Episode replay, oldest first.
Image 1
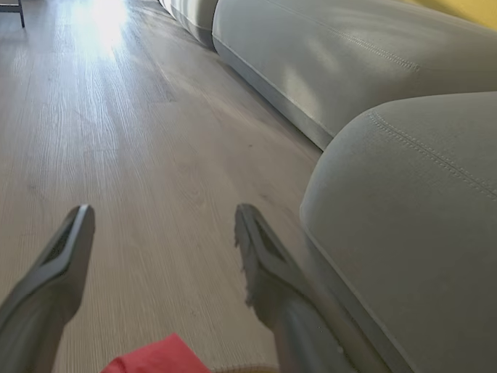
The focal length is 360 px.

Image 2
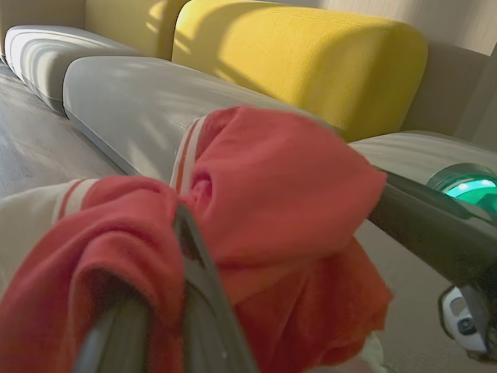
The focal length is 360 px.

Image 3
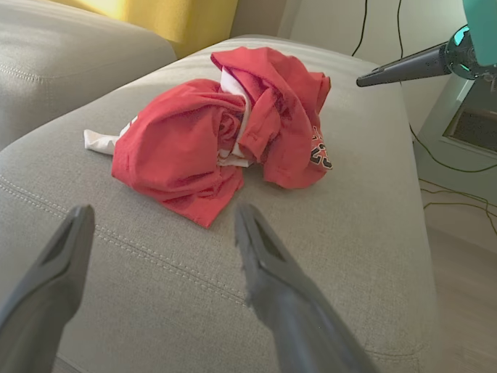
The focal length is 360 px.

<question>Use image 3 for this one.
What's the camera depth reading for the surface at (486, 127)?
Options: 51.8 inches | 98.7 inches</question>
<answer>51.8 inches</answer>
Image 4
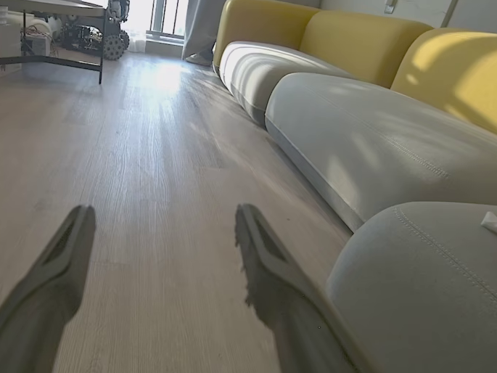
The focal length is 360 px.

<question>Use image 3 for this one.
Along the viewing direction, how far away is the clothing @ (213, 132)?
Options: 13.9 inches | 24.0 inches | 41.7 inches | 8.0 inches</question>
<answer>13.9 inches</answer>
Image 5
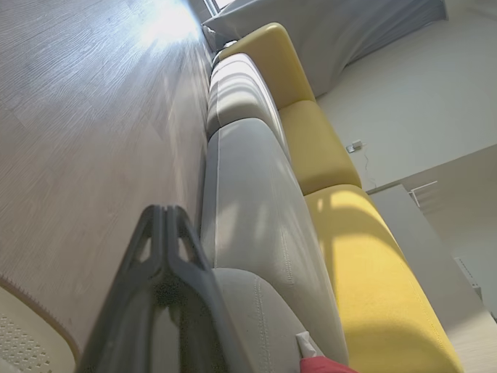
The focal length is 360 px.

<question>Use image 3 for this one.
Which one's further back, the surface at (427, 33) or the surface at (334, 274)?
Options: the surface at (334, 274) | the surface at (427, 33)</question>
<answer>the surface at (427, 33)</answer>
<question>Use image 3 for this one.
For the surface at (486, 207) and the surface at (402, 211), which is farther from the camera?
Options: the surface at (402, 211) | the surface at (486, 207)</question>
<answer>the surface at (486, 207)</answer>
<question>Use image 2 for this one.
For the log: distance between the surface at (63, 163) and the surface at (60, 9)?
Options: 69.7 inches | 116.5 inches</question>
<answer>69.7 inches</answer>
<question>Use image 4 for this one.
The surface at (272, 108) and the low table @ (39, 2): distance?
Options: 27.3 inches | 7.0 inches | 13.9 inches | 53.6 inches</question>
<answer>53.6 inches</answer>
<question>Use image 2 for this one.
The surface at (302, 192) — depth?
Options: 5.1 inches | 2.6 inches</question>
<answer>5.1 inches</answer>
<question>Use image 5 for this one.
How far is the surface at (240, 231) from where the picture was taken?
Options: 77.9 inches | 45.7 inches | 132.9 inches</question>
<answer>45.7 inches</answer>
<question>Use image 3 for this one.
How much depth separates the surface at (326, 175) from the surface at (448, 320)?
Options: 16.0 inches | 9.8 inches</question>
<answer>16.0 inches</answer>
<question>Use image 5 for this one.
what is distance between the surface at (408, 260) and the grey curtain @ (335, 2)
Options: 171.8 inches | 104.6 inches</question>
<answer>104.6 inches</answer>
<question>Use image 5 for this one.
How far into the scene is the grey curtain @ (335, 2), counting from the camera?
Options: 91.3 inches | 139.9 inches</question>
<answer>139.9 inches</answer>
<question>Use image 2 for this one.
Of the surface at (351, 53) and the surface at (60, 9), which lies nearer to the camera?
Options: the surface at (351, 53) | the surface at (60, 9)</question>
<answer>the surface at (351, 53)</answer>
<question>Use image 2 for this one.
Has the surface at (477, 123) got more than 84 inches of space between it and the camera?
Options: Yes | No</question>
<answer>No</answer>
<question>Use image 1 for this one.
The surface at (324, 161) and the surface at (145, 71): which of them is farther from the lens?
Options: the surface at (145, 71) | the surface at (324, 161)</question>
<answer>the surface at (145, 71)</answer>
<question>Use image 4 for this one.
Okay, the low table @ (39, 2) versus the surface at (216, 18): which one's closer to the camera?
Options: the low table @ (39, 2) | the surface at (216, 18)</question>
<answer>the low table @ (39, 2)</answer>
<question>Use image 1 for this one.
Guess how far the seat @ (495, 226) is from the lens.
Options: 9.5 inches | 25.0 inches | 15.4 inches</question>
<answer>15.4 inches</answer>
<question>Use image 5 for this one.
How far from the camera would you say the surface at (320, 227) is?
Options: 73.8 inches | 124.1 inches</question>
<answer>73.8 inches</answer>
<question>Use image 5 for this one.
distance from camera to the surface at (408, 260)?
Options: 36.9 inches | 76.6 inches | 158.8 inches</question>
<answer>76.6 inches</answer>
